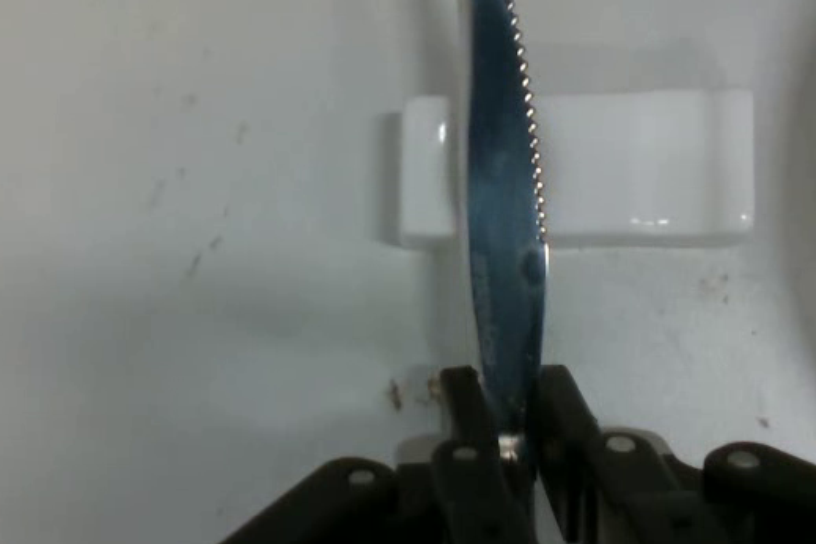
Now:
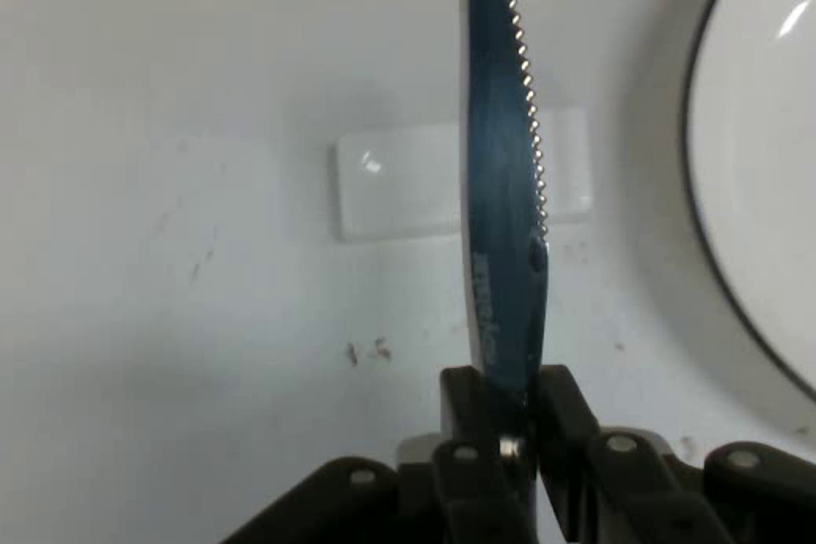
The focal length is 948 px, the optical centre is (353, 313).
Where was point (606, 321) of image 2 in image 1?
[747, 383]
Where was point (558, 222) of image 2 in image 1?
[695, 245]
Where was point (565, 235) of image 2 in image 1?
[702, 263]
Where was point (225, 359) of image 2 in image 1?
[225, 385]
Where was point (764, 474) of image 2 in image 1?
on the gripper
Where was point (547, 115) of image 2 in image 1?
[695, 98]
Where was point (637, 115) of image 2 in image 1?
[814, 107]
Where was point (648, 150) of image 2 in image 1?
out of view
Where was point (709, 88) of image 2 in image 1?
out of view
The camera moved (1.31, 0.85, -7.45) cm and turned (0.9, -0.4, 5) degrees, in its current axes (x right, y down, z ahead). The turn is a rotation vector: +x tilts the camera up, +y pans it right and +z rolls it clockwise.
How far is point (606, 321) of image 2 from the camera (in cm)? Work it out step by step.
Match in image 1: (747, 383)
Lens distortion: small
Corrected for the turn = (747, 383) rotated by (-0.9, 0.4, -5) degrees = (760, 363)
Shift in x = 760 - 606 = 154 px
Pixels from centre = 760 - 353 = 407 px
Depth = (focal length * move right - pixels from centre * move ahead) / shift = (948 * 1.31 - 407 * (-7.45)) / 154 = (1241.88 - (-3032.15)) / 154 = 4274.03 / 154 = 27.8 cm
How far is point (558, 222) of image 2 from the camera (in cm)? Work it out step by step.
Match in image 1: (695, 245)
Lens distortion: small
Corrected for the turn = (695, 245) rotated by (-0.9, 0.4, -5) degrees = (695, 230)
Shift in x = 695 - 558 = 137 px
Pixels from centre = 695 - 353 = 342 px
Depth = (focal length * move right - pixels from centre * move ahead) / shift = (948 * 1.31 - 342 * (-7.45)) / 137 = (1241.88 - (-2547.9)) / 137 = 3789.78 / 137 = 27.7 cm
